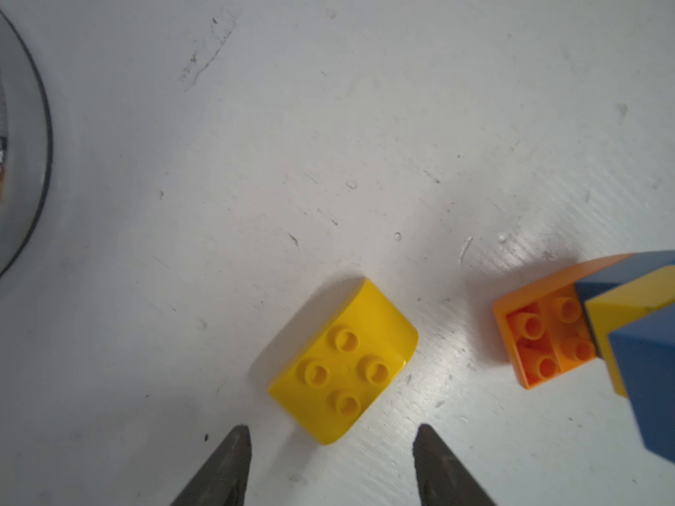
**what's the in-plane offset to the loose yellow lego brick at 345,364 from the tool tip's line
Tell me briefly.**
Go 1.1 centimetres right and 1.0 centimetres up.

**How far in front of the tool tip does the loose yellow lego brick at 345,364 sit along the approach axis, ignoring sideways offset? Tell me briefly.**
1.8 centimetres in the pointing direction.

